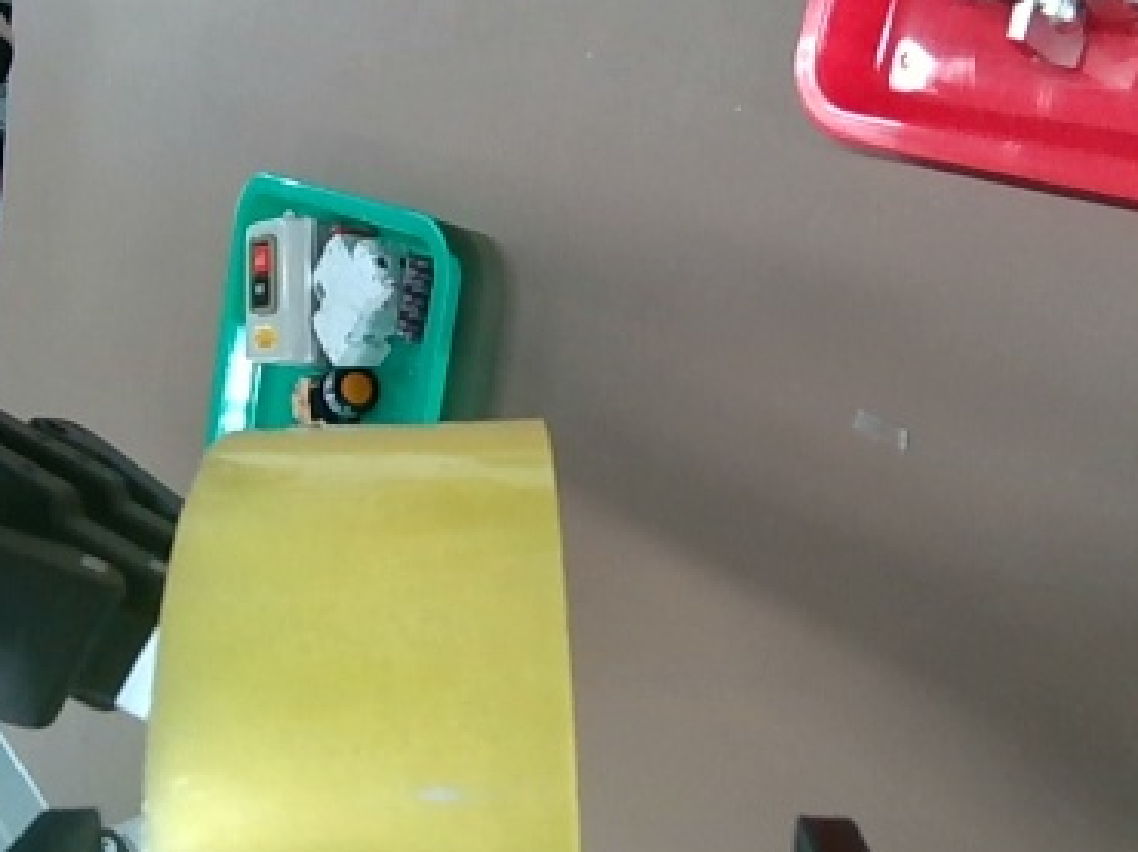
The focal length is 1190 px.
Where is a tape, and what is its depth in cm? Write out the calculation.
Pixel: (364, 792)
Edges: (150, 793), (574, 783)
Apparent size = sqrt((574 - 150)^2 + (793 - 783)^2) = 424 px
Physical size ≈ 5.7 cm
Distance = focal length * physical size / apparent size = 1190 * 5.7 / 424 = 16.0 cm
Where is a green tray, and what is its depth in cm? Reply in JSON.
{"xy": [256, 392], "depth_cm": 87.4}
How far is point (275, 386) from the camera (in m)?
0.862
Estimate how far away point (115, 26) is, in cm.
110.4
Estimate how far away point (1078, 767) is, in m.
0.467
